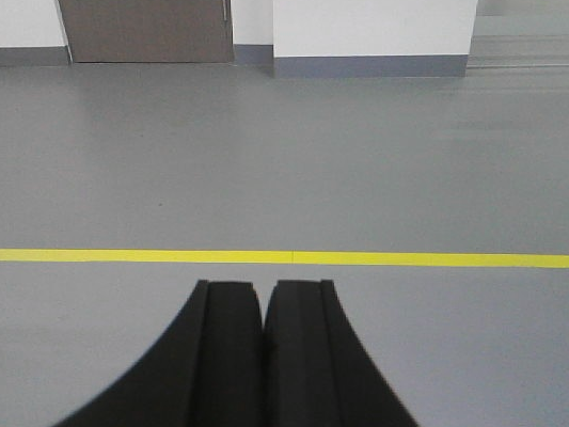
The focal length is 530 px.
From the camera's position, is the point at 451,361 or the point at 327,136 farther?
the point at 327,136

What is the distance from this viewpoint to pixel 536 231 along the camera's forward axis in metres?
1.589

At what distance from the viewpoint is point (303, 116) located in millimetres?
2276

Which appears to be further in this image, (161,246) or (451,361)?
(161,246)

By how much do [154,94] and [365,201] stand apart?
1310 mm

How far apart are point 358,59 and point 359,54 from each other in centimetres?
2.2

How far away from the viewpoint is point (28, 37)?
282.8 cm

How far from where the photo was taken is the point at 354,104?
93.40 inches

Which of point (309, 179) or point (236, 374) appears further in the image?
point (309, 179)

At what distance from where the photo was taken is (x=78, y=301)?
137.5cm

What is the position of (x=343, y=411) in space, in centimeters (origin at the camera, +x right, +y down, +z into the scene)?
(1.0, 3.4, 9.4)

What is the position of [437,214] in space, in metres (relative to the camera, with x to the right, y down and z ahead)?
(0.472, 0.000, 1.664)

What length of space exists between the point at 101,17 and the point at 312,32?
1.146 meters

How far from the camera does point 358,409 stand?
0.095 meters

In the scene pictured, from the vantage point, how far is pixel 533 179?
1816mm

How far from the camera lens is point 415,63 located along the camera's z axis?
260.8cm

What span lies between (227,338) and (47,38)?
3161 mm

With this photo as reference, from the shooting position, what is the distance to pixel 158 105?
7.936ft

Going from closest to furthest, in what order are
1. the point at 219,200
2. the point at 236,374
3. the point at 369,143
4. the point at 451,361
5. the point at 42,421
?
1. the point at 236,374
2. the point at 42,421
3. the point at 451,361
4. the point at 219,200
5. the point at 369,143

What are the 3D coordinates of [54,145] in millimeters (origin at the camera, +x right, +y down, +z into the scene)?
(-925, -273, 2099)

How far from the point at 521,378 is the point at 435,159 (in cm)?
94.6

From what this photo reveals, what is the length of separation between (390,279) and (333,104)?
1.168 metres

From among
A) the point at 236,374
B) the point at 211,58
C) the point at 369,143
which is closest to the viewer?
the point at 236,374
